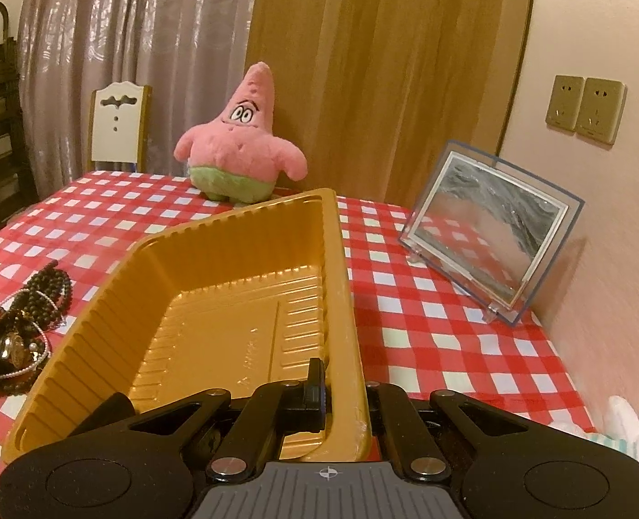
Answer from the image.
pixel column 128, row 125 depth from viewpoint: 129.9 cm.
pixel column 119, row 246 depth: 40.2 cm.
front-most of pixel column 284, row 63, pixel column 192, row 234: Pixel column 192, row 234.
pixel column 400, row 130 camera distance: 57.9 cm.
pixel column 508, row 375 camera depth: 28.8 cm.
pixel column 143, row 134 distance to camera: 133.1 cm.
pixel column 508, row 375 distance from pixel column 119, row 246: 49.3 cm.
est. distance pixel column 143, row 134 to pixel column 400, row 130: 125.7 cm.
